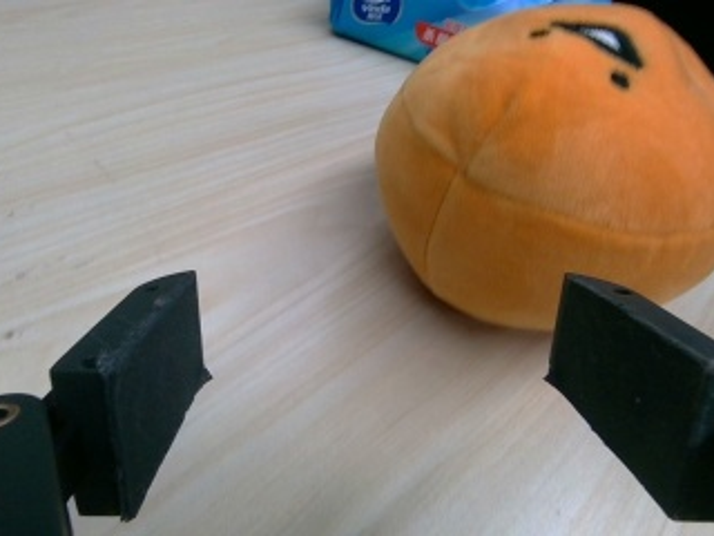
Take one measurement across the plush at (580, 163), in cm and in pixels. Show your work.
True size ≈ 10.4 cm
Opposite edges: (479, 319), (668, 29)
Apparent size = √((668 − 479)² + (319 − 29)²) = 346 px
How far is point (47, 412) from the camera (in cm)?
6.5
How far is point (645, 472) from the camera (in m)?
0.073
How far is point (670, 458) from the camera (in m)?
0.068
